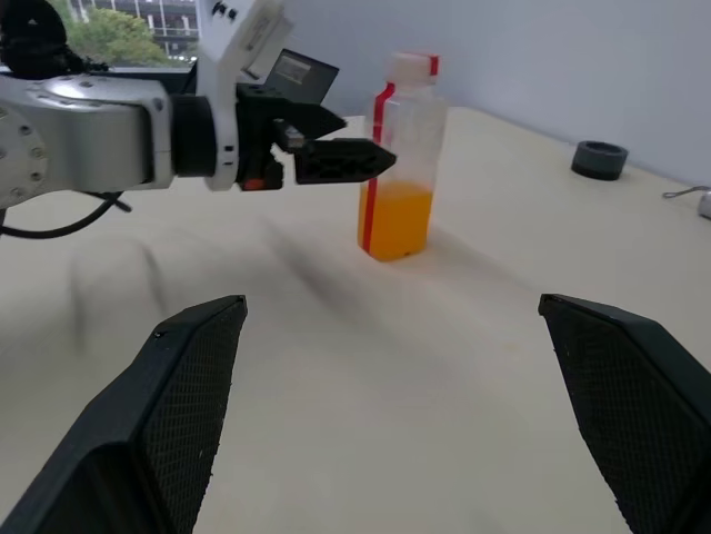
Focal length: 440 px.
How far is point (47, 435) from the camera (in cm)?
21.6
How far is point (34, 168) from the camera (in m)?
0.219
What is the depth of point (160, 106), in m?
0.240
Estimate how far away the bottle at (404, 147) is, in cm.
33.4
